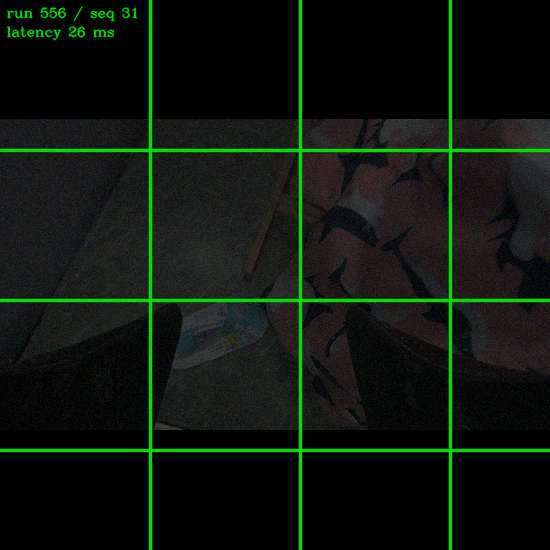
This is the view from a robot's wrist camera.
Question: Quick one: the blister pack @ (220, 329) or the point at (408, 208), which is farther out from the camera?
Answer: blister pack @ (220, 329)

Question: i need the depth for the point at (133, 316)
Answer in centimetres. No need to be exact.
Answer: 41

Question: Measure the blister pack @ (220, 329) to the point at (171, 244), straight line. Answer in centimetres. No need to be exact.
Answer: 16

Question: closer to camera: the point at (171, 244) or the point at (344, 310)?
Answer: point at (344, 310)

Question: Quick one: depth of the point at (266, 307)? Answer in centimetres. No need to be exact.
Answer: 43

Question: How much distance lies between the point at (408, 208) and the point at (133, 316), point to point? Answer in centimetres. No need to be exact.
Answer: 38

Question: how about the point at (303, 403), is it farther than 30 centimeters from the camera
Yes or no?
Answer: Yes

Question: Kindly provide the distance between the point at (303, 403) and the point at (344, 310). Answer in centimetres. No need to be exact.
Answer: 17

